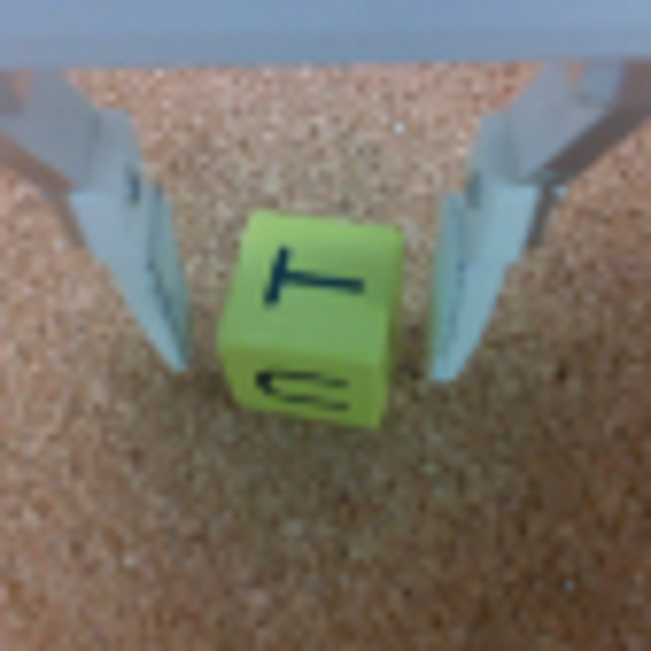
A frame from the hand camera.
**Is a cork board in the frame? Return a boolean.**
true

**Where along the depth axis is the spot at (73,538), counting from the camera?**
Somewhere near 184 mm.

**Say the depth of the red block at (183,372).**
I can't answer that: there isn't a red block in the photo.

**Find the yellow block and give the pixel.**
(306,313)

